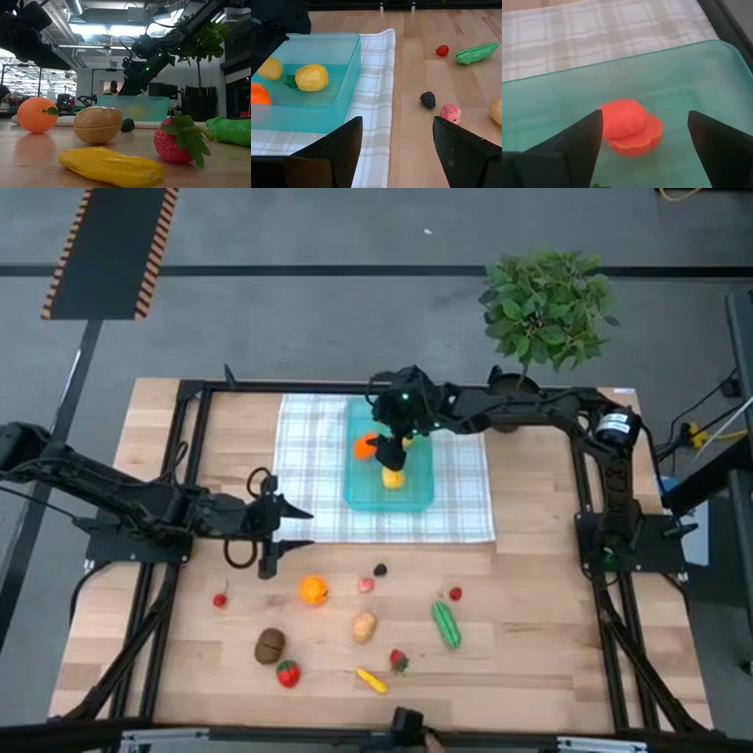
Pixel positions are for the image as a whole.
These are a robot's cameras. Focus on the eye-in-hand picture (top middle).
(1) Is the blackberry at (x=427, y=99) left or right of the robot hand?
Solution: The lateral correction needed for the blackberry at (x=427, y=99) is to the right.
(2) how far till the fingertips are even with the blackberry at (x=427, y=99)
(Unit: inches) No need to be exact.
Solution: Counting only the direction the gripper points, the blackberry at (x=427, y=99) is ahead of the jaw tips by 6 in.
